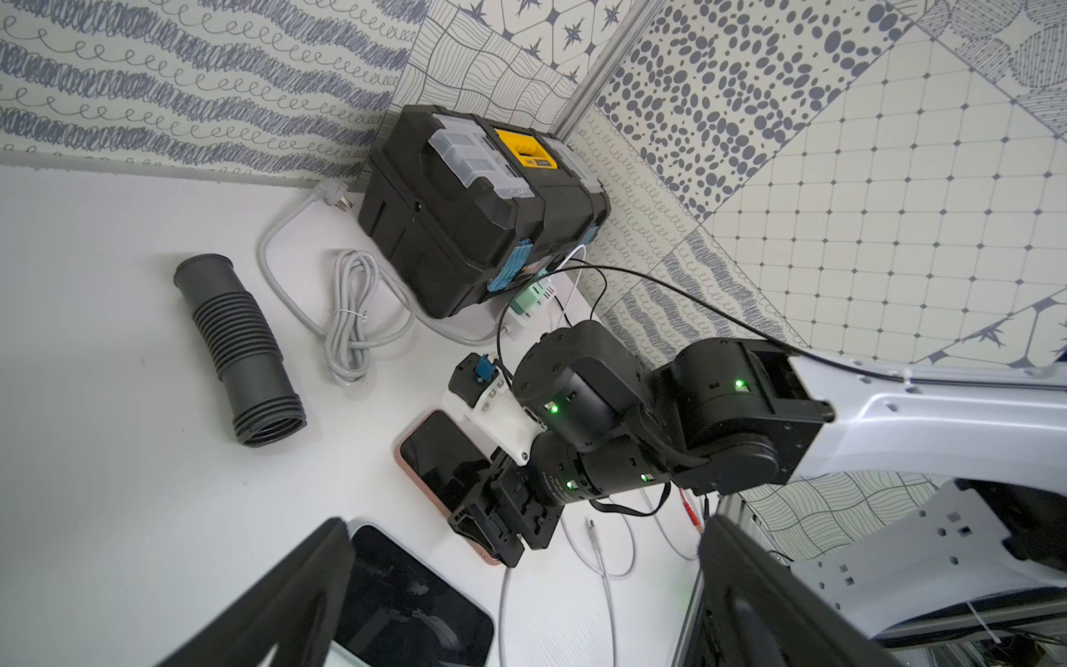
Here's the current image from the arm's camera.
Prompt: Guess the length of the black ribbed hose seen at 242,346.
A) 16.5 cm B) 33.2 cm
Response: A

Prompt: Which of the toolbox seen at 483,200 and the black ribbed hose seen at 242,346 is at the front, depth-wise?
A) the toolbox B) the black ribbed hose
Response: B

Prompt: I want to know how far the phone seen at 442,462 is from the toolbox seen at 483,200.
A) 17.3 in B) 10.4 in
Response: B

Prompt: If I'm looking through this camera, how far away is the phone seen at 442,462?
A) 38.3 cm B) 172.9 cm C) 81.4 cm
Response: A

